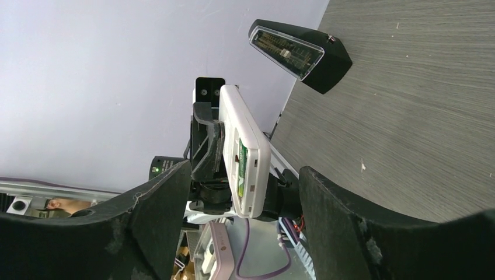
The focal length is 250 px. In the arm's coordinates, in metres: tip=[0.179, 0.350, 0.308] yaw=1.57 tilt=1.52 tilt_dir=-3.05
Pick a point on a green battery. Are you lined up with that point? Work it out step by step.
Green battery: pixel (243, 150)
Where the gripper would land if lowered vertically: (243, 169)
Error right in the picture ≈ 0.008 m
Error up in the picture ≈ 0.008 m
Picture right, in the arm's axes = (cos(yaw), sin(yaw)) = (cos(1.57), sin(1.57)) = (0.001, 1.000)
Picture up, in the arm's axes = (-sin(yaw), cos(yaw)) = (-1.000, 0.001)
Move = error right * picture right + error up * picture up = 0.008 * (0.001, 1.000) + 0.008 * (-1.000, 0.001) = (-0.008, 0.008) m
New position = tip + move = (0.179, 0.350) + (-0.008, 0.008) = (0.171, 0.358) m
Distance to move = sqrt((-0.008)^2 + 0.008^2) = 0.011 m
Lined up (within 0.02 m)? 0.011 < 0.02, so yes
